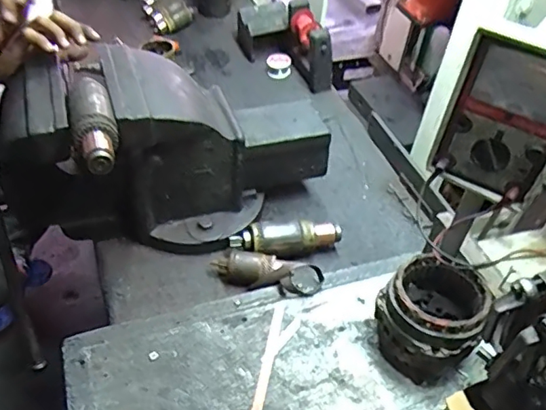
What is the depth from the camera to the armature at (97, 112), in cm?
67.3
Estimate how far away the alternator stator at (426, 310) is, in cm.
71.0
